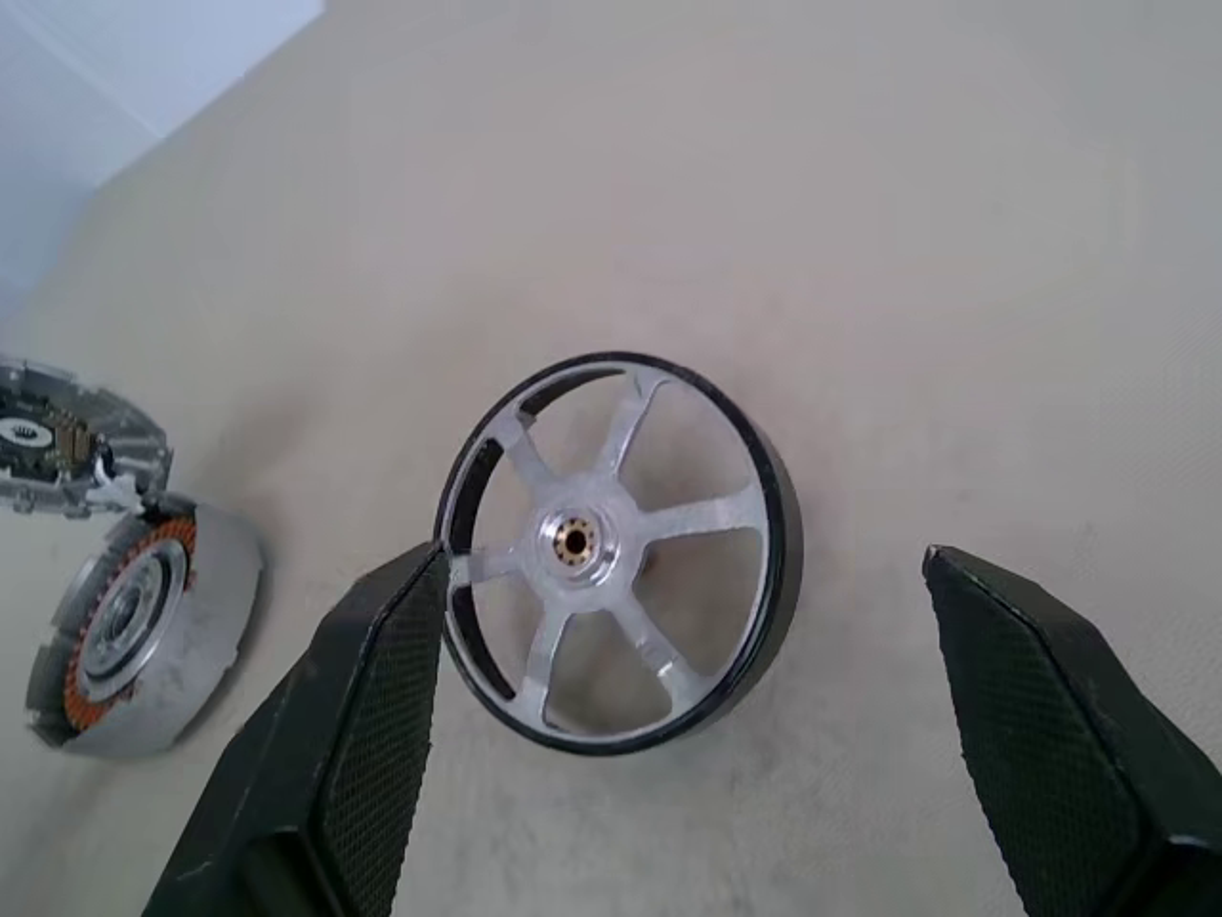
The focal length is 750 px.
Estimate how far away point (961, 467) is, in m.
0.14
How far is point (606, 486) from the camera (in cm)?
15.6
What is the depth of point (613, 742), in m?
0.14
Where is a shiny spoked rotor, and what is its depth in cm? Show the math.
Pixel: (583, 545)
Edge pixels: (618, 354), (618, 753)
Size in the image = 753 - 354 = 399 px
Physical size ≈ 8.1 cm
Depth = focal length * physical size / size in the image = 750 * 8.1 / 399 = 15.2 cm
